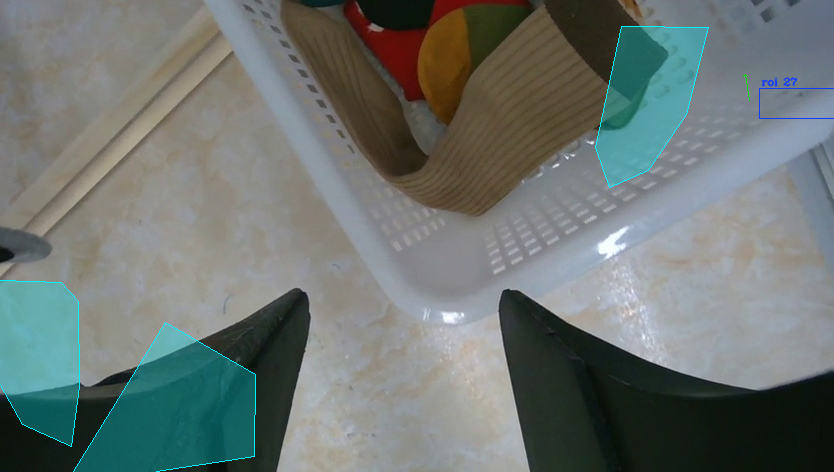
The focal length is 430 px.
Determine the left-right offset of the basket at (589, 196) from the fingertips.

9.9 cm right.

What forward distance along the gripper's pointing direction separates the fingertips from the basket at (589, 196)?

8.8 cm.

